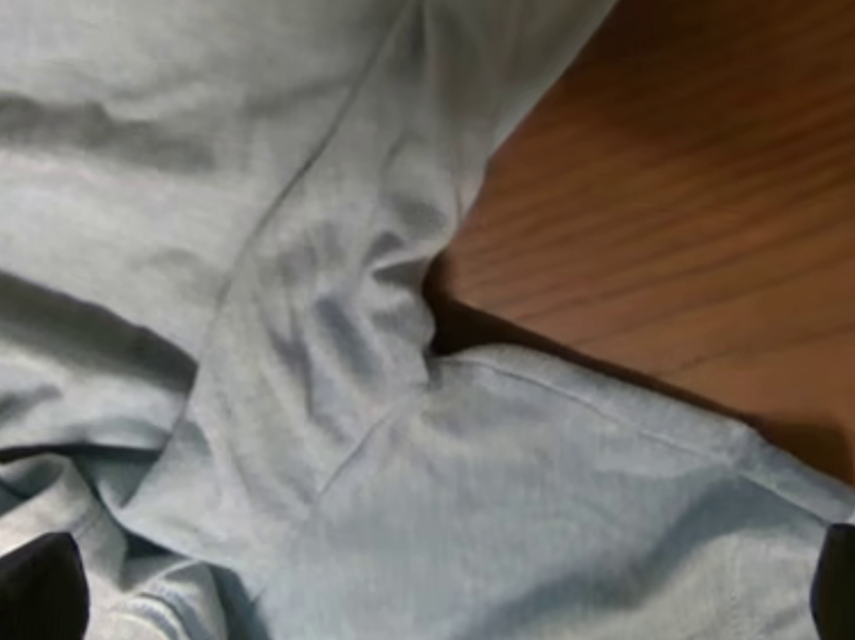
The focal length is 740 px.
Left/right offset of the thin fabric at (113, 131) with respect to the end effector, in meters?
Answer: 0.086 m left
How far ahead of the fingertips is the thin fabric, measured along the gripper's pointing direction, in meters?
Answer: 0.122 m
